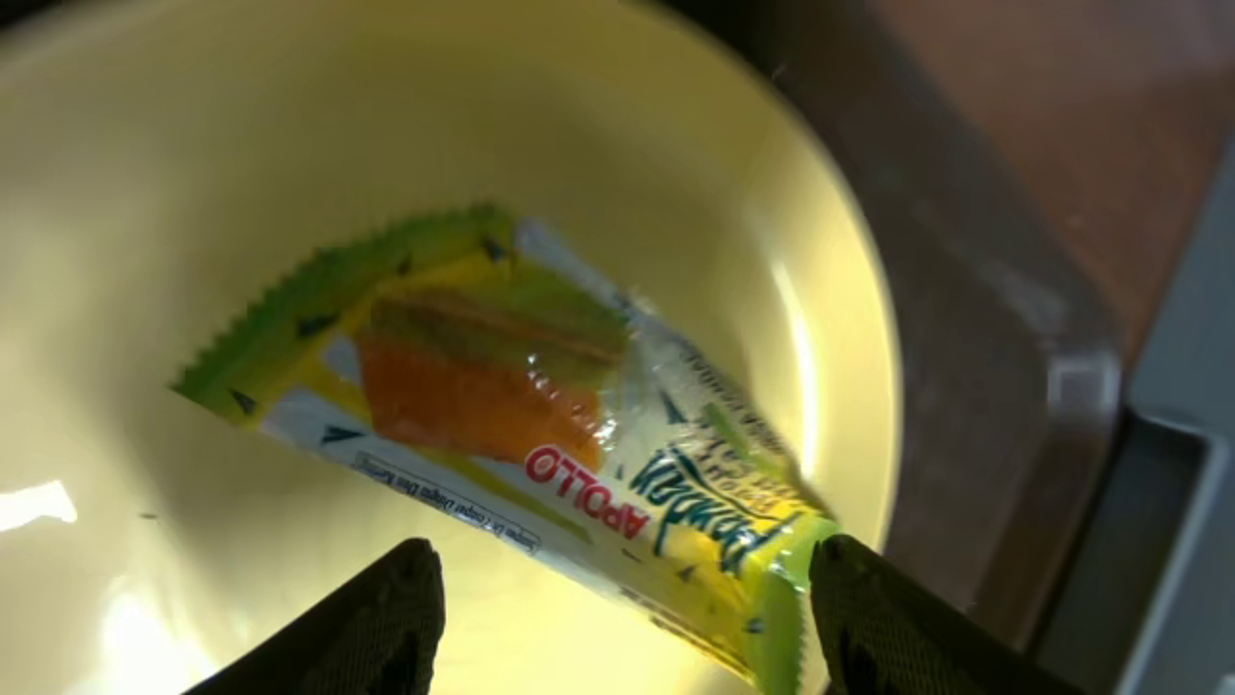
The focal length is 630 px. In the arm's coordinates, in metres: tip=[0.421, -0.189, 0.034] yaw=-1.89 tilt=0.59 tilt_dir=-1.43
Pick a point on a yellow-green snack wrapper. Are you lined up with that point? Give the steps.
Yellow-green snack wrapper: pixel (562, 444)
Where the gripper would land: (546, 504)
Offset right in the image ≈ 0.004 m
Offset up in the image ≈ 0.011 m
Image right, in the arm's axes = (cos(yaw), sin(yaw)) = (cos(-1.89), sin(-1.89)) = (-0.314, -0.949)
Image up, in the arm's axes = (-sin(yaw), cos(yaw)) = (0.949, -0.314)
Move = offset right × image right + offset up × image up = 0.004 × (-0.314, -0.949) + 0.011 × (0.949, -0.314) = (0.009, -0.007) m
Target = tip + move = (0.421, -0.189) + (0.009, -0.007) = (0.430, -0.196) m
Distance to move = √(0.009² + (-0.007)²) = 0.011 m
Lined up (within 0.02 m)? 0.011 < 0.02, so yes
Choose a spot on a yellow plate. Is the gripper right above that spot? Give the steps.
Yellow plate: pixel (195, 194)
Where the gripper would land: (546, 504)
Offset right in the image ≈ -0.050 m
Offset up in the image ≈ 0.055 m
Image right, in the arm's axes = (cos(yaw), sin(yaw)) = (cos(-1.89), sin(-1.89)) = (-0.314, -0.949)
Image up, in the arm's axes = (-sin(yaw), cos(yaw)) = (0.949, -0.314)
Move = offset right × image right + offset up × image up = -0.050 × (-0.314, -0.949) + 0.055 × (0.949, -0.314) = (0.068, 0.030) m
Target = tip + move = (0.421, -0.189) + (0.068, 0.030) = (0.489, -0.159) m
Distance to move = √(0.068² + 0.030²) = 0.074 m
Lined up (within 0.02 m)? 0.074 ≥ 0.02, so no
